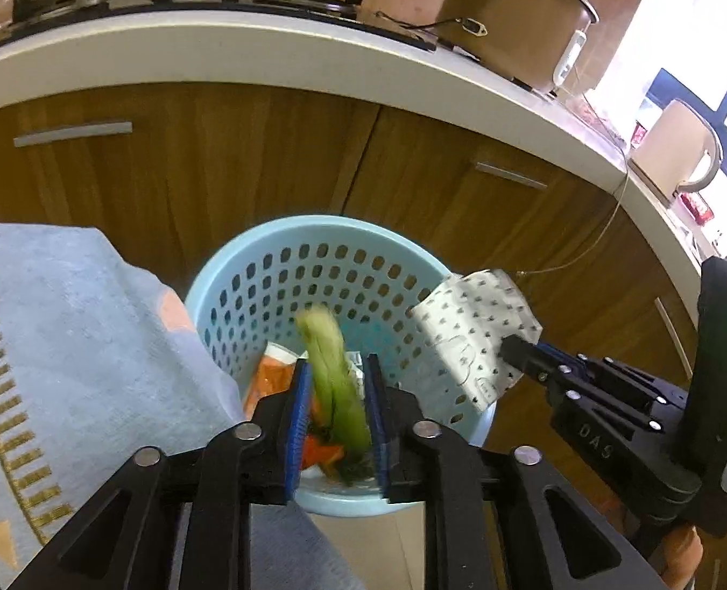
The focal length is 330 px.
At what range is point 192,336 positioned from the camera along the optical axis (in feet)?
0.586

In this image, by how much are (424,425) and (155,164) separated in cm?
32.2

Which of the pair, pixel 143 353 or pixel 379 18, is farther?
pixel 379 18

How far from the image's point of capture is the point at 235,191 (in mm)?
316

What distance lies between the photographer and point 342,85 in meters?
0.234

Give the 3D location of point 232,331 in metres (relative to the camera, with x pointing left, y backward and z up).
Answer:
(0.135, -0.323, -0.039)

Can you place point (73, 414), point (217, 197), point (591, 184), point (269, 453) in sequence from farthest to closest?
point (591, 184)
point (217, 197)
point (73, 414)
point (269, 453)

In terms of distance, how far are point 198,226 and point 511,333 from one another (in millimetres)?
336

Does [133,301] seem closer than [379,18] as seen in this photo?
Yes

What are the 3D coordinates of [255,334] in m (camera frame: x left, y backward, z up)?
(0.130, -0.384, -0.049)

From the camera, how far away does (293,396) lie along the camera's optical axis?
0.092 meters

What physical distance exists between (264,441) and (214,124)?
0.277 metres

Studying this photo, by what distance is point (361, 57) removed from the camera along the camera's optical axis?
21.5 cm

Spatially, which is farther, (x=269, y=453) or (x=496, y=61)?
(x=496, y=61)

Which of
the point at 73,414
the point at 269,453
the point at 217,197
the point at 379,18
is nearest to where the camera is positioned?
the point at 269,453

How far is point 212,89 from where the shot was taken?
0.706 feet

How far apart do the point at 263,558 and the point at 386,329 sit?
318 mm

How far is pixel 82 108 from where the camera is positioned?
6.83 inches

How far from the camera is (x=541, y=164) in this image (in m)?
0.372

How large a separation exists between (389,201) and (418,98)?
145 mm

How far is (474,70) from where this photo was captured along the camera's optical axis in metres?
0.317

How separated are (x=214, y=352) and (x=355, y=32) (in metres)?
0.335

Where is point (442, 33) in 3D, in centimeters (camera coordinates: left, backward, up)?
(-14.5, -42.5, 44.5)
